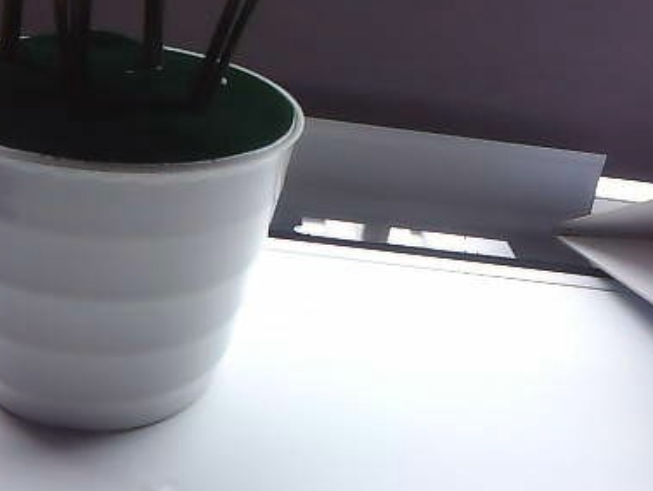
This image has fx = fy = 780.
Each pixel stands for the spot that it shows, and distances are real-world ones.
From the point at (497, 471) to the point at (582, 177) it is 31.7 centimetres.
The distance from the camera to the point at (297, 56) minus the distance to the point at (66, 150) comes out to 27.5 centimetres.
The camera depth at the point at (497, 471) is 35.8 centimetres.
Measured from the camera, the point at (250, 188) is 29.7 centimetres away.
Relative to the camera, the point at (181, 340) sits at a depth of 32.2 centimetres.
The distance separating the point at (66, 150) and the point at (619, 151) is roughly 47.1 centimetres.
